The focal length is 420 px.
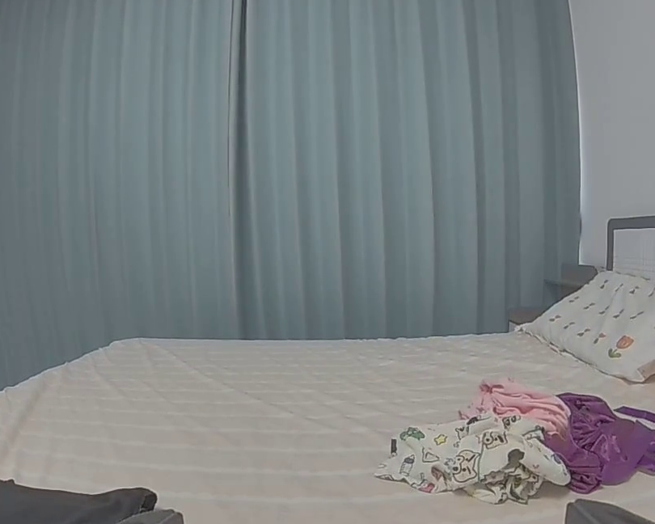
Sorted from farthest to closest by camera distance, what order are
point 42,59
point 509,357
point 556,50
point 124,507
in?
point 42,59 → point 556,50 → point 509,357 → point 124,507

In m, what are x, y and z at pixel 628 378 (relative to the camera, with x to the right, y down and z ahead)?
(0.737, 0.275, 0.850)

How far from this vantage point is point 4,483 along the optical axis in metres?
0.503

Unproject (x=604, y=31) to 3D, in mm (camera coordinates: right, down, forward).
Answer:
(1146, -1013, 1454)

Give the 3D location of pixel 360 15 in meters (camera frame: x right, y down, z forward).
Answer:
(0.139, -1.174, 1.862)

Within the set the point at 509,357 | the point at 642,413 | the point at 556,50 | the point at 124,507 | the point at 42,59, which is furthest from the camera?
the point at 42,59

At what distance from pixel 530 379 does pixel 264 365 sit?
0.780 m

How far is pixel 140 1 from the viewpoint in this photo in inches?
76.84

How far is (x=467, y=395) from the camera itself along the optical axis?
919 mm

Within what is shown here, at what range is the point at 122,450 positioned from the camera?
0.693 m

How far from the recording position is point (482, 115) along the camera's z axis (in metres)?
1.821

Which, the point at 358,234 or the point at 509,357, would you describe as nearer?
the point at 509,357

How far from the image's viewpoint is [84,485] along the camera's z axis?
56.3 cm

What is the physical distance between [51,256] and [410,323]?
1910mm

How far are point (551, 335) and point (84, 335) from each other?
2216 mm

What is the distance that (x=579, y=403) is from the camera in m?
0.635

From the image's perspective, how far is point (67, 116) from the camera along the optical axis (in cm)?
201.8

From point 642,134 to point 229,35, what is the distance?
6.048ft

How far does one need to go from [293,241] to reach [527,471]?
154.5 centimetres

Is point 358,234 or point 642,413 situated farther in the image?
point 358,234

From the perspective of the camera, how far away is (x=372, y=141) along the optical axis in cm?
187.5

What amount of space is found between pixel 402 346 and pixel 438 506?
94.7cm

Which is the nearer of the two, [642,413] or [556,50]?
[642,413]
